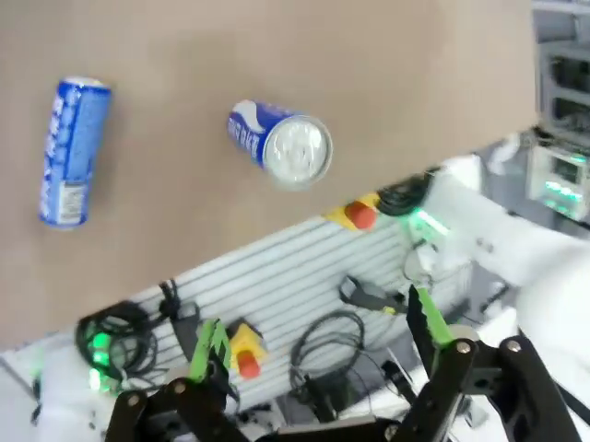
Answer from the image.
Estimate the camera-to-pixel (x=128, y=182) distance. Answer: 0.312 metres.
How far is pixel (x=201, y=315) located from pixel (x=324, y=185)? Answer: 0.349 metres.
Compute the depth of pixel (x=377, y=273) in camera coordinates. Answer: 0.696 metres.
